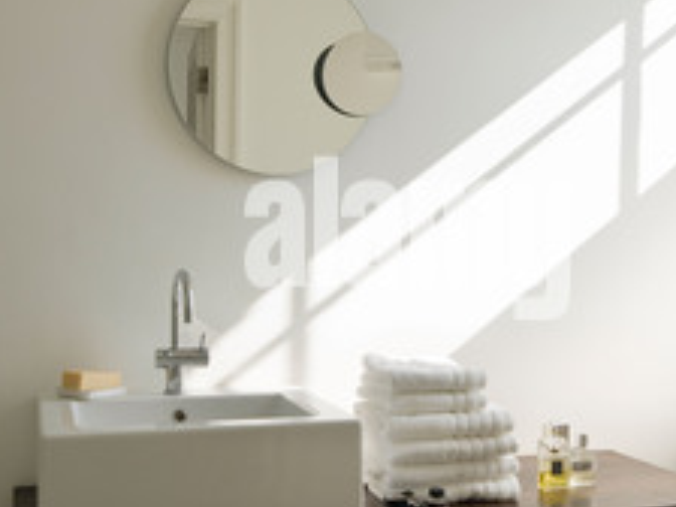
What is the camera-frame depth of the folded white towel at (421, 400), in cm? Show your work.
Edges: (357, 401), (486, 401)
Physical size parallel to the image plane ≈ 26.2 cm
Apparent size = 486 - 357 = 129 px
Focal length ≈ 1140 px
Distance from the camera = focal length × physical size / apparent size = 1140 × 26.2 / 129 = 231.5 cm
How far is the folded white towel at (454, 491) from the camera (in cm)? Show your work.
Edges: (371, 493), (520, 488)
Physical size parallel to the image plane ≈ 30.5 cm
Apparent size = √((520 - 371)² + (493 - 488)²) = 149 px
Distance from the camera = focal length × physical size / apparent size = 1140 × 30.5 / 149 = 233.4 cm
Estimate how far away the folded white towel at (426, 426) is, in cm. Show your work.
Edges: (362, 426), (511, 422)
Physical size parallel to the image plane ≈ 30.2 cm
Apparent size = √((511 - 362)² + (426 - 422)²) = 149 px
Distance from the camera = focal length × physical size / apparent size = 1140 × 30.2 / 149 = 231.1 cm
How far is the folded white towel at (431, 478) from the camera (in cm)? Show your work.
Edges: (368, 487), (518, 469)
Physical size parallel to the image plane ≈ 30.7 cm
Apparent size = √((518 - 368)² + (487 - 469)²) = 151 px
Distance from the camera = focal length × physical size / apparent size = 1140 × 30.7 / 151 = 231.8 cm
